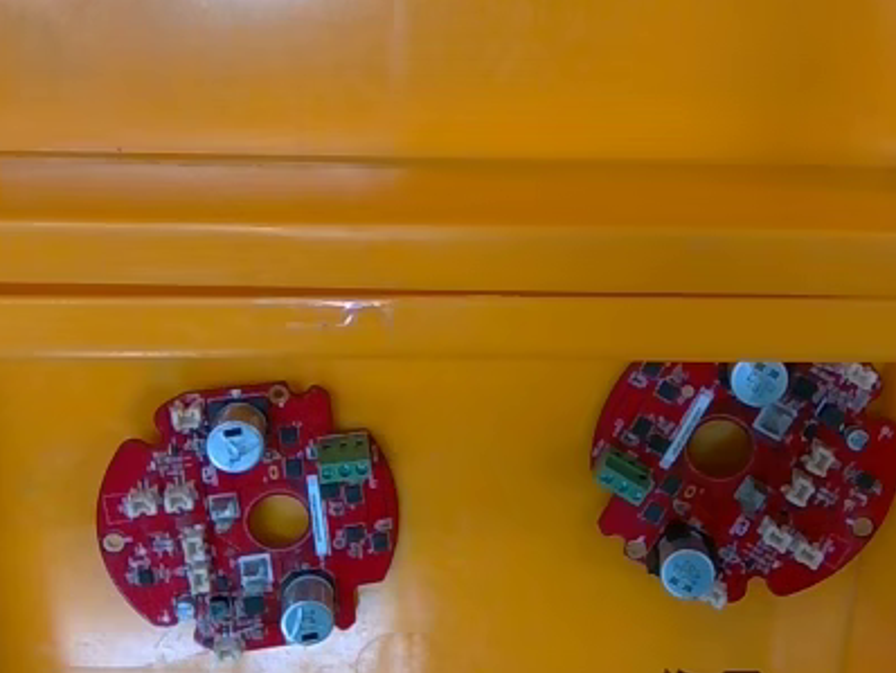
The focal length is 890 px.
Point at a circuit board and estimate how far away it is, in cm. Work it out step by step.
Position in the image: (199, 521)
Edges: (97, 533), (397, 503)
Size in the image = sqrt((397 - 97)**2 + (533 - 503)**2) = 301 px
True size ~ 9.4 cm
Distance from the camera = focal length * true size / size in the image = 890 * 9.4 / 301 = 27.8 cm
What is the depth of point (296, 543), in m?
0.28
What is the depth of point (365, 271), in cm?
20.0
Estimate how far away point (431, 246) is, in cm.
19.8
